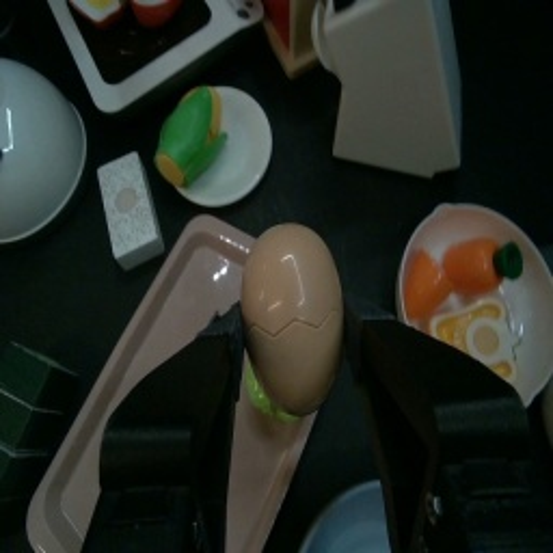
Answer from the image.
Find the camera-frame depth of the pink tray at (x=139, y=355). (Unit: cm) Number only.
26.5
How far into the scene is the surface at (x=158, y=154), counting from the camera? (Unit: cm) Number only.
27.1
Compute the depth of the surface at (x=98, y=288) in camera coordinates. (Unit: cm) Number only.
28.0
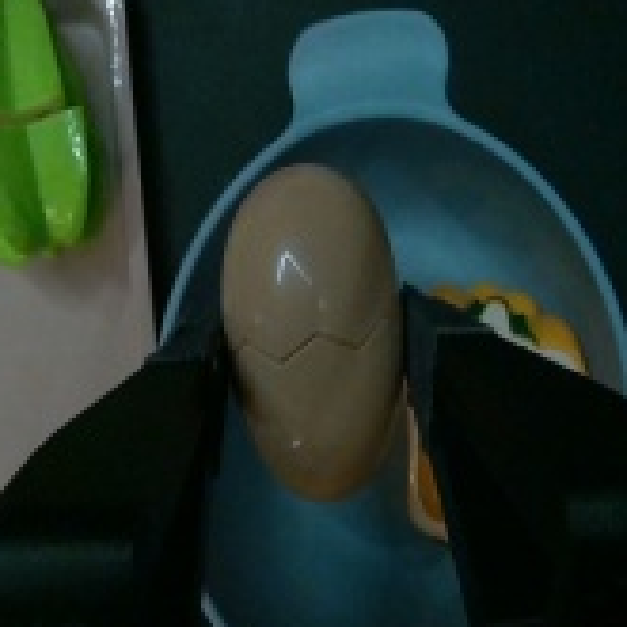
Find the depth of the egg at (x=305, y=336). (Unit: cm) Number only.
11.6
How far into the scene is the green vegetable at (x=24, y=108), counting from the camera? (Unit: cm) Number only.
17.6
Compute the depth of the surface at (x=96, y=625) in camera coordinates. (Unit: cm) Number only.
7.2
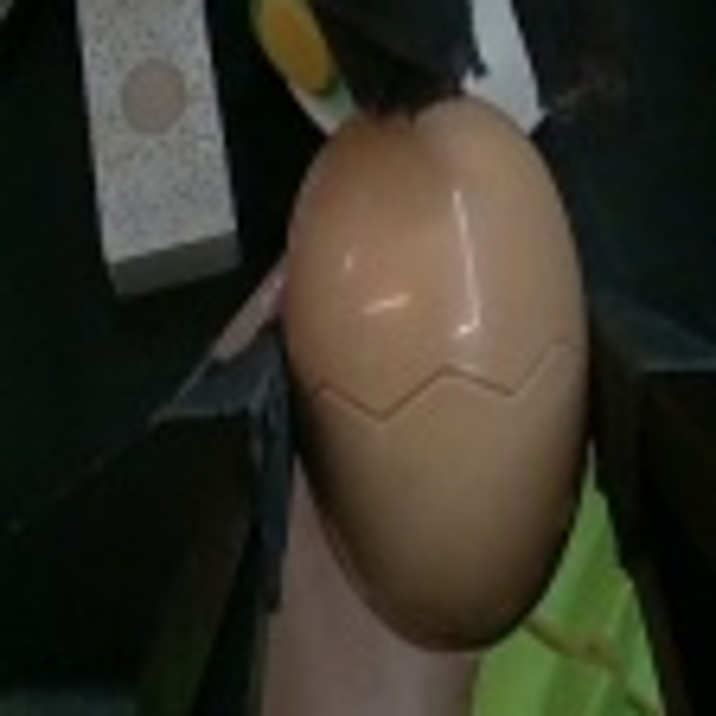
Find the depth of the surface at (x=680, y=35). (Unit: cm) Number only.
31.6
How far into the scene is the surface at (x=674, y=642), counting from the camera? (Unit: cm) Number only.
11.6
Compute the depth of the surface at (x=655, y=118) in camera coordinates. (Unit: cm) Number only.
30.8
